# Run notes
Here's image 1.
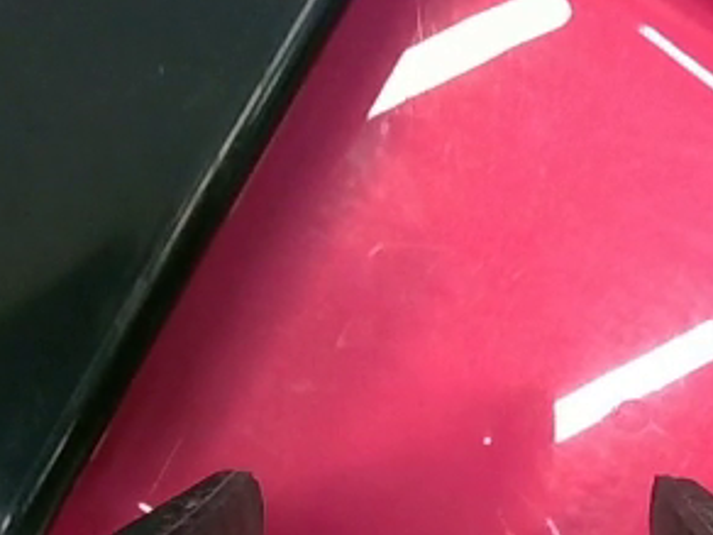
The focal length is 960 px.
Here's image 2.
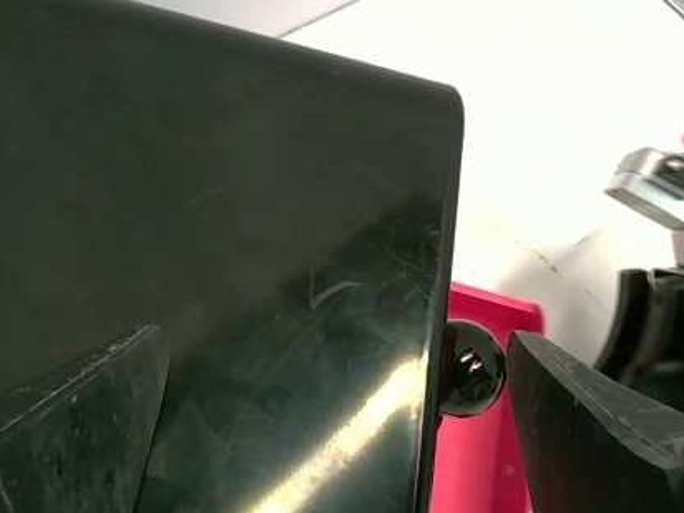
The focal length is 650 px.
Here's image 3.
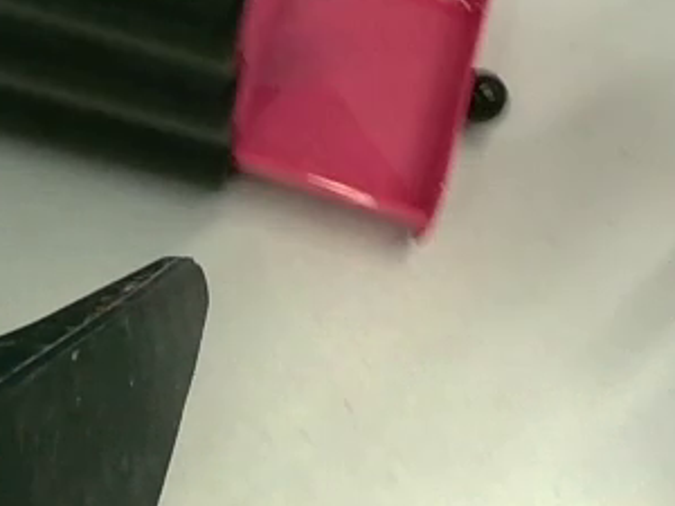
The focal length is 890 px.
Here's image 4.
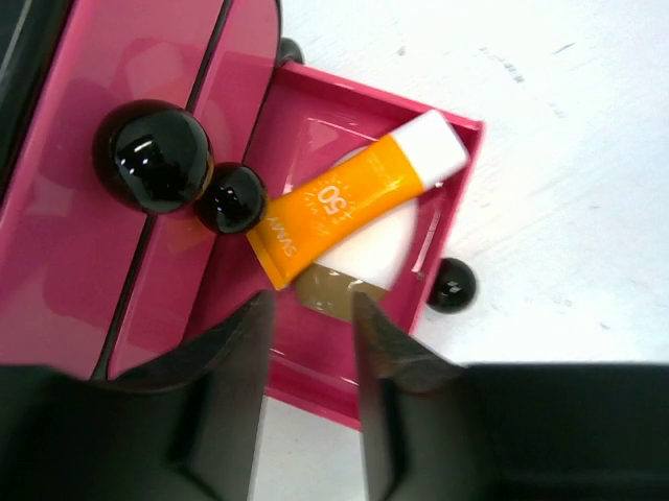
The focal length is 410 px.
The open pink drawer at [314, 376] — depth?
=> about 24.1 cm
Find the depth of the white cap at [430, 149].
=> about 20.1 cm
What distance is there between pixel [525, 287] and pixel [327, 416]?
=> about 13.4 cm
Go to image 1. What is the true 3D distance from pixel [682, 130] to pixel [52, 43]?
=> about 12.7 cm
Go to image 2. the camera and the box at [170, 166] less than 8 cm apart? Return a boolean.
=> false
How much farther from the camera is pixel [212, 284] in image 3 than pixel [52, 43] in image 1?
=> 27.4 cm
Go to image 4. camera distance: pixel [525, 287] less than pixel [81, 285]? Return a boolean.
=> false
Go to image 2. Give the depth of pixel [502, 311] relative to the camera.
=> about 35.4 cm
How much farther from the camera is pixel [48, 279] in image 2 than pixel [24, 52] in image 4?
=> 7.5 cm
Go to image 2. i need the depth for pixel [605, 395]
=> about 10.0 cm
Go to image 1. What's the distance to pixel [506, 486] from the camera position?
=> about 21.1 cm
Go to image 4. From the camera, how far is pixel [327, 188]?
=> about 20.4 cm
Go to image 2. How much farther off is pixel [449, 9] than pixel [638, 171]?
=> about 19.6 cm
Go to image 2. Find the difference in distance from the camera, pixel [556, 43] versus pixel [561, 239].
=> about 7.6 cm
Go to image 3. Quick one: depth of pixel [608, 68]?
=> about 51.9 cm
